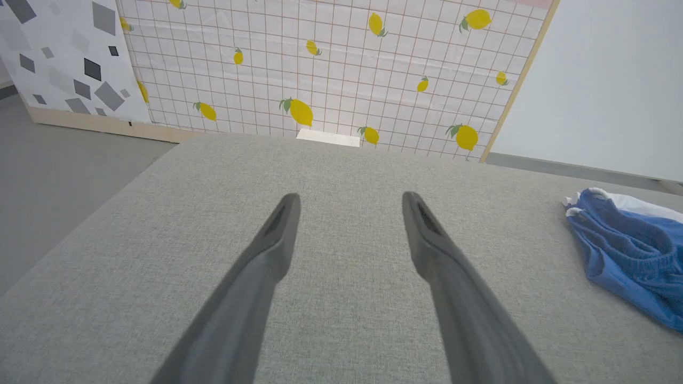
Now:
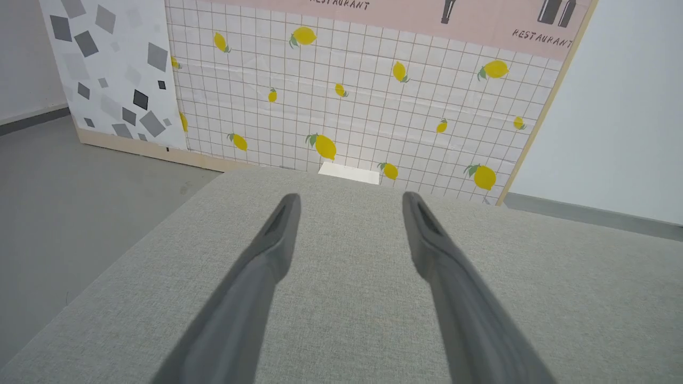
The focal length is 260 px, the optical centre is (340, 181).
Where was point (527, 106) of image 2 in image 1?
[510, 60]
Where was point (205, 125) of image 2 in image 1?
[167, 94]
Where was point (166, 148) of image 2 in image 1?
[129, 122]
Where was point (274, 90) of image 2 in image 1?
[240, 50]
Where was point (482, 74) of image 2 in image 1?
[464, 26]
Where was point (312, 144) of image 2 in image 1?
[287, 110]
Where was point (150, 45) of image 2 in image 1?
[94, 4]
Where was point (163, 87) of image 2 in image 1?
[115, 54]
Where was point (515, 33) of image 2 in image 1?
out of view
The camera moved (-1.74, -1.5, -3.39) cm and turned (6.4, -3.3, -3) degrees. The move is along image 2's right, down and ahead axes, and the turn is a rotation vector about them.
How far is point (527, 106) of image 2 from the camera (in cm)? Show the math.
Same point in image 1: (510, 60)
Lens distortion: small
Corrected for the turn = (510, 60) rotated by (-6.4, 3.3, 3) degrees = (530, 99)
Parallax in y = 99 − 106 = -7 px, too small to triangulate
Estimated depth ≈ 79.3 cm
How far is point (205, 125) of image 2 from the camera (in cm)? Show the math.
Same point in image 1: (167, 94)
Lens distortion: small
Corrected for the turn = (167, 94) rotated by (-6.4, 3.3, 3) degrees = (196, 120)
Parallax in x = 196 − 205 = -9 px, too small to triangulate
Estimated depth ≈ 98.9 cm
